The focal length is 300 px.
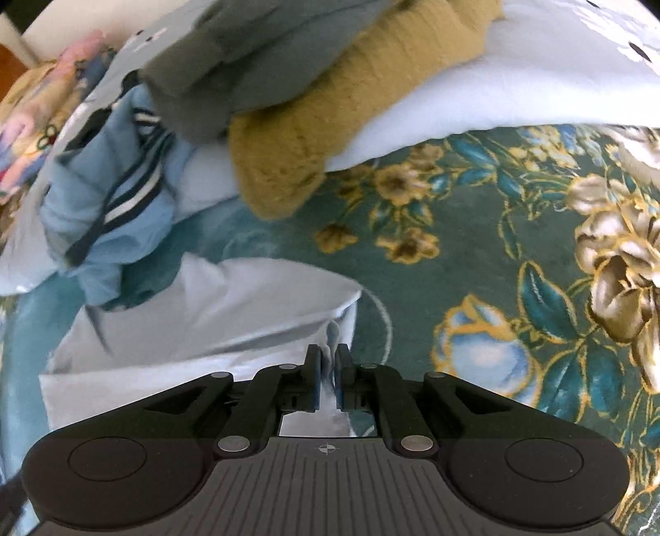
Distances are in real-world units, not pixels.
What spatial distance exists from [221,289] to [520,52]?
1.159 ft

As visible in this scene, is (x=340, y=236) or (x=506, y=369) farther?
(x=340, y=236)

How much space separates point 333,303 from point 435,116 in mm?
169

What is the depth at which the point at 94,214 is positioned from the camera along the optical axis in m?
0.199

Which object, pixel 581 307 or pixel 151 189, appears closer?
pixel 581 307

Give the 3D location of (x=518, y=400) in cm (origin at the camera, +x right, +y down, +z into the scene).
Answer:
(11.6, 7.2, 15.0)

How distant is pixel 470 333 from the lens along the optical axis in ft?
0.575

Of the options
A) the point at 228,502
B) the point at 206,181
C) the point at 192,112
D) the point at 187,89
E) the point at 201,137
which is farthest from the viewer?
the point at 206,181

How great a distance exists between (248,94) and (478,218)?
0.178 m

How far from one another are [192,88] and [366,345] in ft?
0.678

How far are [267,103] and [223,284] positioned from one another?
13.1 centimetres

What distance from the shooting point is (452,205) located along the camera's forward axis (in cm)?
21.0

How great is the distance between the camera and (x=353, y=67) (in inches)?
6.36

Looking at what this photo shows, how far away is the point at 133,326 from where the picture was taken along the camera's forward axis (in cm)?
24.8

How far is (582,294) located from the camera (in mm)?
159

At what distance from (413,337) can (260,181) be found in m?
0.133

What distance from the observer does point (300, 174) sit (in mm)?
176

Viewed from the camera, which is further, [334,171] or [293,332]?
[334,171]

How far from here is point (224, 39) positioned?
5.06 inches

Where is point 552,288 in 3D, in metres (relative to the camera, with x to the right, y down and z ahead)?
(0.153, 0.005, 0.168)

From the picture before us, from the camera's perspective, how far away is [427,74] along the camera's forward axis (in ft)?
0.564

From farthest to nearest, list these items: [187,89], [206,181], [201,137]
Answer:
1. [206,181]
2. [201,137]
3. [187,89]

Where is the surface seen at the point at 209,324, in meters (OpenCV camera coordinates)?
(-0.086, 0.032, 0.213)
